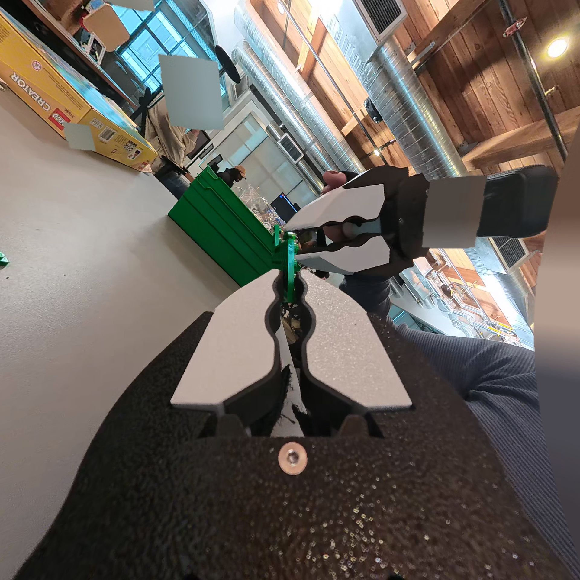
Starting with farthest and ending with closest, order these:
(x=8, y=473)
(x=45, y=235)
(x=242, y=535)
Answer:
(x=45, y=235)
(x=8, y=473)
(x=242, y=535)

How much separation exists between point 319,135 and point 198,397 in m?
5.337

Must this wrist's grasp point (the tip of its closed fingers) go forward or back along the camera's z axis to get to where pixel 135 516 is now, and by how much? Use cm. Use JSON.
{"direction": "back", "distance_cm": 10.2}

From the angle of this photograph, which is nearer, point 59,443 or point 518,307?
point 59,443

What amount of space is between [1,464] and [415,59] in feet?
10.510

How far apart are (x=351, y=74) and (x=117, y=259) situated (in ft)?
15.857

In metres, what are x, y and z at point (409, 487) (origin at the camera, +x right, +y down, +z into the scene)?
(0.022, 0.037, 0.046)

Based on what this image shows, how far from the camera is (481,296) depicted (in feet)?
14.930

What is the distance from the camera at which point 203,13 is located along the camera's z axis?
3.766 metres

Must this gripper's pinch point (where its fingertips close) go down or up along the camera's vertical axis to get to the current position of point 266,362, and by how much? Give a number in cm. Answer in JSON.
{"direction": "down", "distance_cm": 3.1}

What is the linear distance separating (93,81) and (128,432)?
321.8 centimetres

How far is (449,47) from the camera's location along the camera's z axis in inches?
95.89

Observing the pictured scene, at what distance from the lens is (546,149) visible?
2.044 meters

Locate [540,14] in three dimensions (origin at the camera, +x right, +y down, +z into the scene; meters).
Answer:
(1.866, -2.055, 1.814)

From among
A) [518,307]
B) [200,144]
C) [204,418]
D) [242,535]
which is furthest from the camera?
[518,307]

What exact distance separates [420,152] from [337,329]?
10.470 ft

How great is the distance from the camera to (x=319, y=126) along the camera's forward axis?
4378 mm

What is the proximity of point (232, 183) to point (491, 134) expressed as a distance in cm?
315.5

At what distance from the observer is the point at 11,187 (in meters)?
0.186

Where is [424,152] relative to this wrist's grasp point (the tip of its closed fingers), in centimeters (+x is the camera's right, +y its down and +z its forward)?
(139.6, -142.2, 238.1)

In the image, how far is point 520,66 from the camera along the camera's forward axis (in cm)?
211.2

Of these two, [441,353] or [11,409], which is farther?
[441,353]

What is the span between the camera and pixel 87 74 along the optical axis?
2014 millimetres

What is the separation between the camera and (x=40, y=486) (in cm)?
8.6

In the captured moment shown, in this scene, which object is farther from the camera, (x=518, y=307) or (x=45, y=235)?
(x=518, y=307)

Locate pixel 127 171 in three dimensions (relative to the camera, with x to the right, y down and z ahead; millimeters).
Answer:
(-330, -240, 493)

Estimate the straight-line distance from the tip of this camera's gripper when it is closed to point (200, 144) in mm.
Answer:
2974
